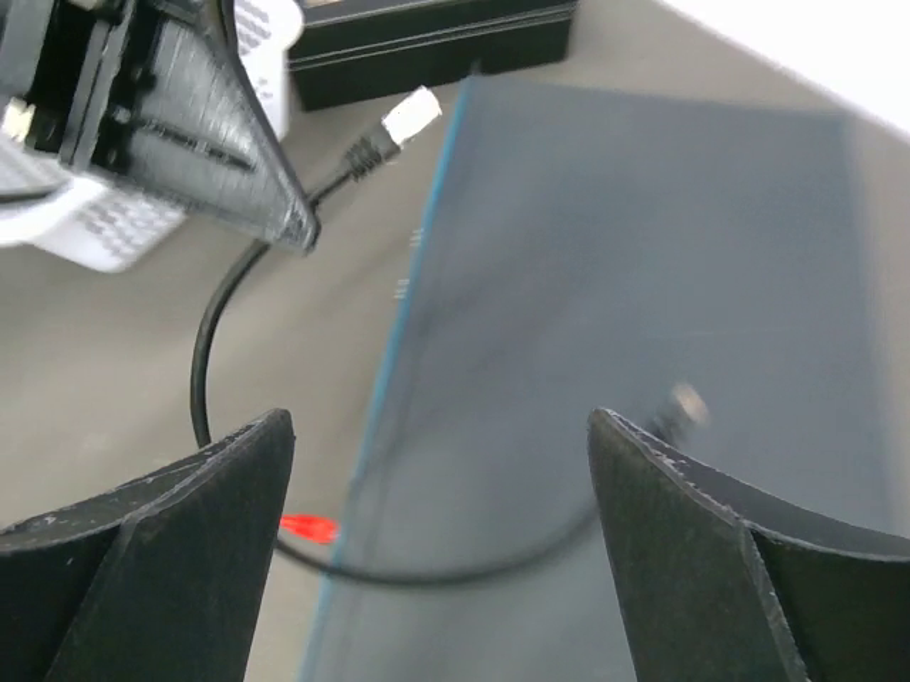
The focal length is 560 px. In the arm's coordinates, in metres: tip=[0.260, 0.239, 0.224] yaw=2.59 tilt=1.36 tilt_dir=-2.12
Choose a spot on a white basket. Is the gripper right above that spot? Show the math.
White basket: pixel (95, 226)
Going straight down, the gripper lands at: (451, 530)
Offset right in the image ≈ -0.243 m
Offset up in the image ≈ 0.196 m
Image right, in the arm's axes = (cos(yaw), sin(yaw)) = (cos(2.59), sin(2.59)) = (-0.852, 0.524)
Image up, in the arm's axes = (-sin(yaw), cos(yaw)) = (-0.524, -0.852)
Move = offset right * image right + offset up * image up = -0.243 * (-0.852, 0.524) + 0.196 * (-0.524, -0.852) = (0.104, -0.294) m
Goal = tip + move = (0.260, 0.239) + (0.104, -0.294) = (0.364, -0.055) m
Distance to move = sqrt(0.104^2 + (-0.294)^2) = 0.312 m
Lined up (within 0.02 m)? 0.312 >= 0.02, so no
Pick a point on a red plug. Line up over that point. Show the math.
Red plug: pixel (317, 529)
Going straight down, the gripper lands at: (451, 530)
Offset right in the image ≈ -0.075 m
Offset up in the image ≈ 0.003 m
Image right, in the arm's axes = (cos(yaw), sin(yaw)) = (cos(2.59), sin(2.59)) = (-0.852, 0.524)
Image up, in the arm's axes = (-sin(yaw), cos(yaw)) = (-0.524, -0.852)
Move = offset right * image right + offset up * image up = -0.075 * (-0.852, 0.524) + 0.003 * (-0.524, -0.852) = (0.062, -0.042) m
Goal = tip + move = (0.260, 0.239) + (0.062, -0.042) = (0.322, 0.197) m
Distance to move = sqrt(0.062^2 + (-0.042)^2) = 0.075 m
Lined up to begin with (within 0.02 m)? 0.075 >= 0.02, so no
